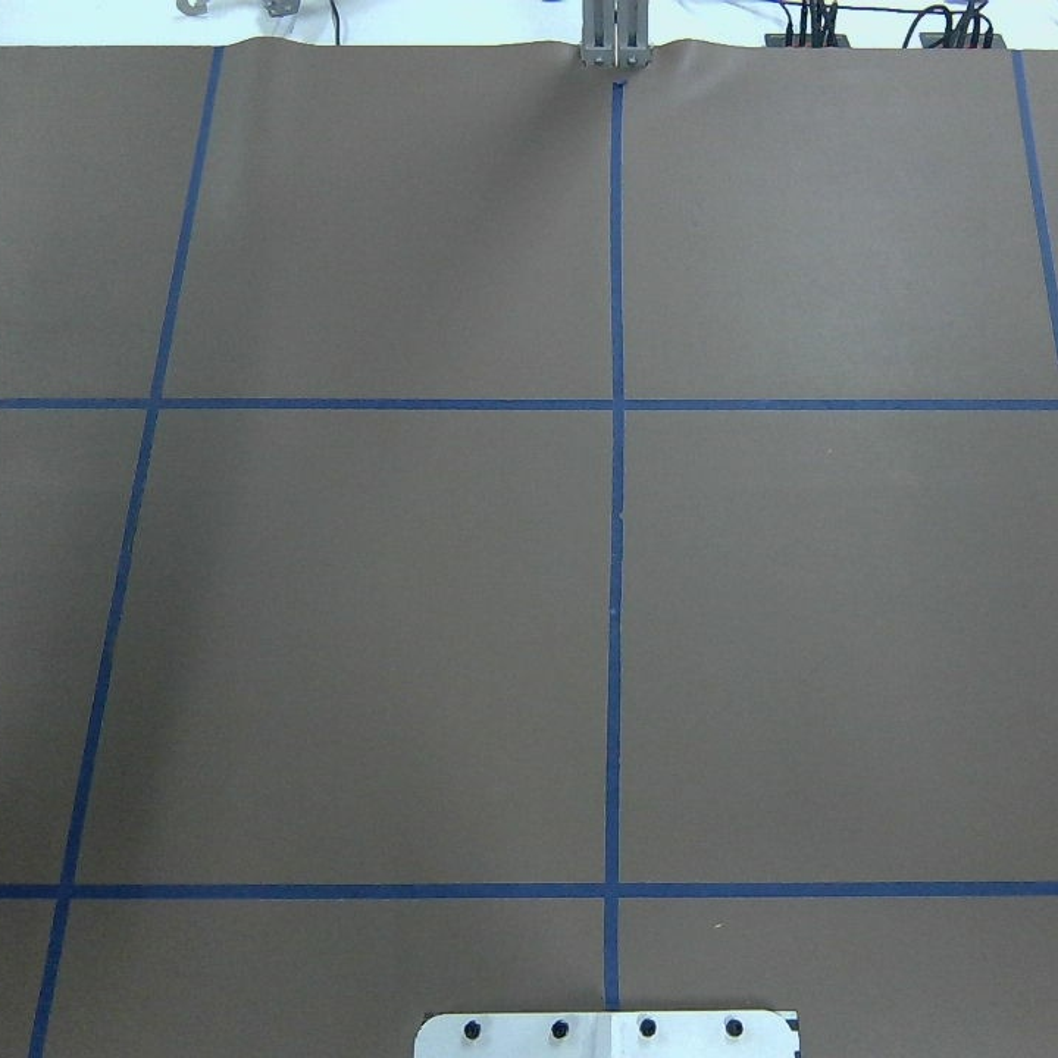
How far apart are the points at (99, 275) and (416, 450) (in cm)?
34.7
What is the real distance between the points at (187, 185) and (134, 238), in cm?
7.3
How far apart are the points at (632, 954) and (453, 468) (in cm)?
41.5
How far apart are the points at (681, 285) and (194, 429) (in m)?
0.45
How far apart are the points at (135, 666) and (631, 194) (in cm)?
60.3
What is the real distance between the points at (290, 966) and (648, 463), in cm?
47.5
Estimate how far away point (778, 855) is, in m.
0.77
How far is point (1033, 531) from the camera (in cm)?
86.3
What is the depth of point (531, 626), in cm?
82.8
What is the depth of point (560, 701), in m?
0.81
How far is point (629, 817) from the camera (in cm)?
77.5
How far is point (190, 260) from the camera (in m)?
0.94
